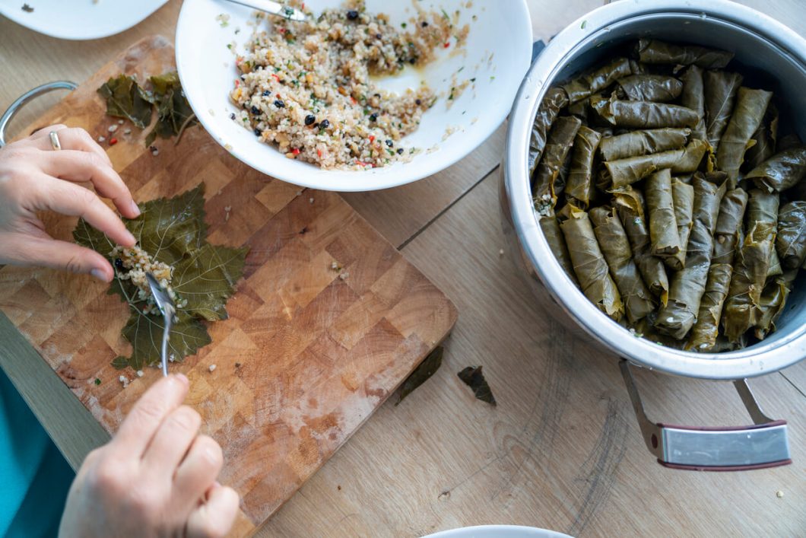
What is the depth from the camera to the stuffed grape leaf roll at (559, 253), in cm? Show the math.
Edge pixels: (554, 216), (577, 285)
Physical size across the view ≈ 4.7 cm
Size in the image = √((577 - 554)² + (285 - 216)²) = 73 px
Focal length ≈ 1050 px
Depth = focal length × physical size / size in the image = 1050 × 4.7 / 73 = 67.6 cm
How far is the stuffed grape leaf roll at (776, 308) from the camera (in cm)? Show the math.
Edge pixels: (786, 271), (759, 340)
Physical size across the view ≈ 4.8 cm
Size in the image = √((786 - 759)² + (340 - 271)²) = 74 px
Depth = focal length × physical size / size in the image = 1050 × 4.8 / 74 = 68.1 cm
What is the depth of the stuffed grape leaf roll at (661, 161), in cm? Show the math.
Edge pixels: (609, 177), (706, 152)
Physical size across the view ≈ 6.6 cm
Size in the image = √((706 - 609)² + (177 - 152)²) = 100 px
Depth = focal length × physical size / size in the image = 1050 × 6.6 / 100 = 69.3 cm
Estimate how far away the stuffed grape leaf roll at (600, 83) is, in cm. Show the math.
Edge pixels: (566, 95), (629, 63)
Physical size across the view ≈ 4.7 cm
Size in the image = √((629 - 566)² + (95 - 63)²) = 71 px
Depth = focal length × physical size / size in the image = 1050 × 4.7 / 71 = 69.5 cm
